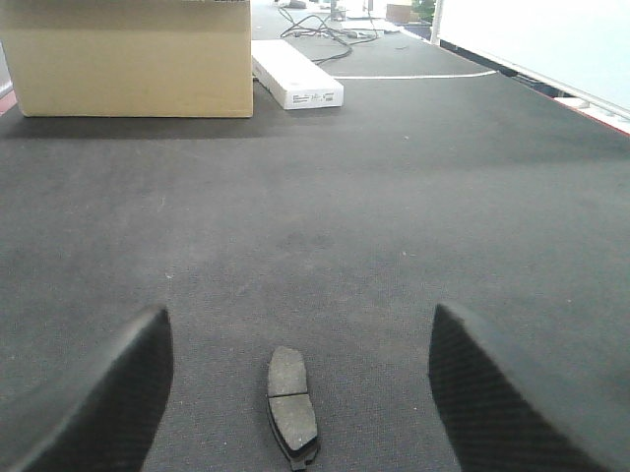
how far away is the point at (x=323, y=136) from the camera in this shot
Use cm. 93.5 cm
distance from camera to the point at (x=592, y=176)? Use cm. 80.7 cm
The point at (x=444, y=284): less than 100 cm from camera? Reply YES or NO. YES
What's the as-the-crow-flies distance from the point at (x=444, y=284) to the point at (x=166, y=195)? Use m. 0.402 m
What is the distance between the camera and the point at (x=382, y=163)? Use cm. 82.7 cm
